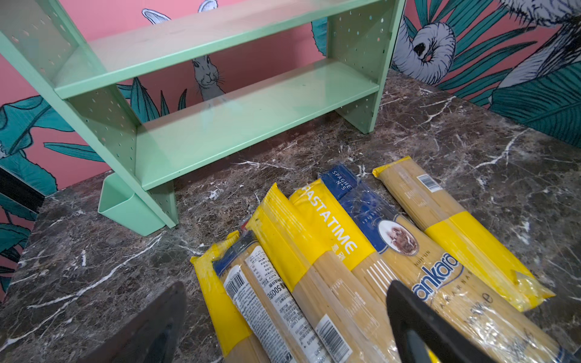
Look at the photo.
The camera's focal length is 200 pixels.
The yellow PASTATIME bag @ 438,214: how far in front of the fingers, along the direction the hand points? (in m) Return JSON.
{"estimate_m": 0.208}

The yellow PASTATIME bag @ 438,214 sideways from the fingers: how far? (in m) Return JSON. Positive means right.
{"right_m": 0.258}

